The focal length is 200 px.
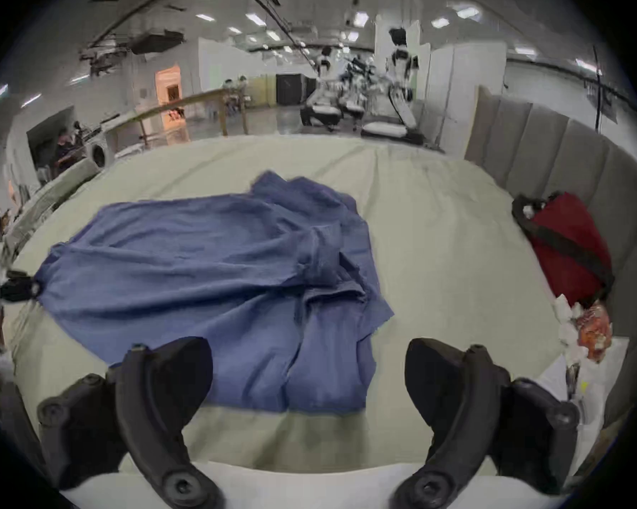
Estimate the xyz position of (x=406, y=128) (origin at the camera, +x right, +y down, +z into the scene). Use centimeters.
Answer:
(97.3, -135.1, 177.9)

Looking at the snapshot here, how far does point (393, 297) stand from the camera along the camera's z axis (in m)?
0.205

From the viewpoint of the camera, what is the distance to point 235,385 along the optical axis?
0.127 metres

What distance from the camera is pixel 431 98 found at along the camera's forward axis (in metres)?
2.295

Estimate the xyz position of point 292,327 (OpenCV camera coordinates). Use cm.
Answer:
(-2.2, 6.5, 17.0)

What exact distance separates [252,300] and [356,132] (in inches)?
133.42

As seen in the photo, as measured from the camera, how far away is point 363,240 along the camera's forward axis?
24.5 centimetres

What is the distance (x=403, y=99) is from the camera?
1.623 metres

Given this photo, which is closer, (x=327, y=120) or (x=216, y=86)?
(x=327, y=120)

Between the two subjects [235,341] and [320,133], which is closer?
[235,341]

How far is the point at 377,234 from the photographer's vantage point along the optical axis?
27.8 centimetres

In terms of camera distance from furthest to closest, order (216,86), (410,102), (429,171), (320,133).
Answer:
(216,86) → (320,133) → (410,102) → (429,171)

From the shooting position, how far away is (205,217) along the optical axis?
0.284m

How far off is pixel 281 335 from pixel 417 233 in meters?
0.240

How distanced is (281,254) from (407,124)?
7.742 ft

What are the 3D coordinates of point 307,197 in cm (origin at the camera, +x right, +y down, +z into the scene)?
(-1.5, -7.8, 26.8)

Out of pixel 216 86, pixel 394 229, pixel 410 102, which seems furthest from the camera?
pixel 216 86

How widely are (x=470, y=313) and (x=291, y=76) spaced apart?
8587mm

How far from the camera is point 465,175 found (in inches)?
20.03

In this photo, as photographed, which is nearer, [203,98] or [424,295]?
[424,295]

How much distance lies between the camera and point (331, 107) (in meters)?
2.882

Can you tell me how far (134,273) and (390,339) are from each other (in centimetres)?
32.0

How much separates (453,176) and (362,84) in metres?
4.217
